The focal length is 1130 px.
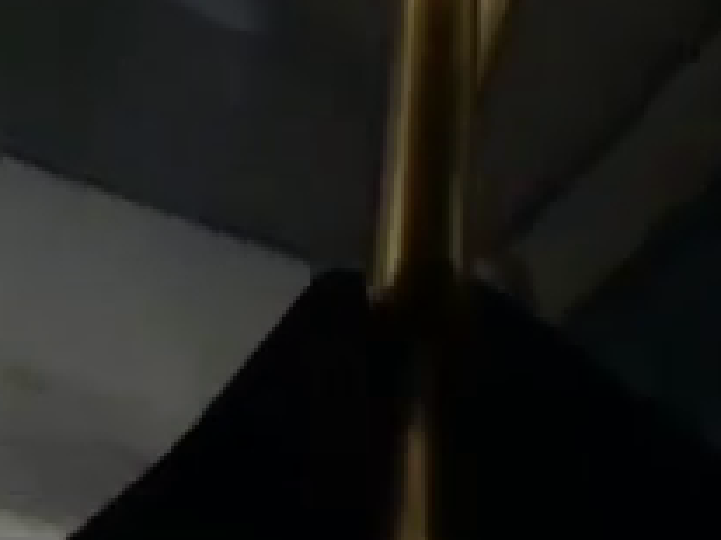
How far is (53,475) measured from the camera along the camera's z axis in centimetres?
22.7

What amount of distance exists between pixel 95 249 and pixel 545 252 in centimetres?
7.3

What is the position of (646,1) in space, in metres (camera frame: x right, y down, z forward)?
(0.039, -0.037, 0.152)

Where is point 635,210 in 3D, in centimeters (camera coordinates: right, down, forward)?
(4.3, -1.0, 18.1)

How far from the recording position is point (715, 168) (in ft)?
0.58

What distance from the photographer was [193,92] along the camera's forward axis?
6.24 inches

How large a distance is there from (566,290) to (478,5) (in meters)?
0.06

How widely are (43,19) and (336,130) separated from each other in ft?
0.15

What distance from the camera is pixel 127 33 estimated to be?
15.0 centimetres

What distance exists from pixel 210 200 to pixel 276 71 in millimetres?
27

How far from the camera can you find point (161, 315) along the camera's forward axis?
0.19 m

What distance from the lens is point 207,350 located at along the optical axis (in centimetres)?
20.1

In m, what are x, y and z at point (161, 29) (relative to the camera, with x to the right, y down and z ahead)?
(-0.027, -0.033, 0.150)

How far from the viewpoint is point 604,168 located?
0.17 metres

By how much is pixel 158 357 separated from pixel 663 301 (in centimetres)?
8.8

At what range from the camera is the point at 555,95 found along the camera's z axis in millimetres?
163

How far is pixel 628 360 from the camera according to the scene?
20.1 centimetres
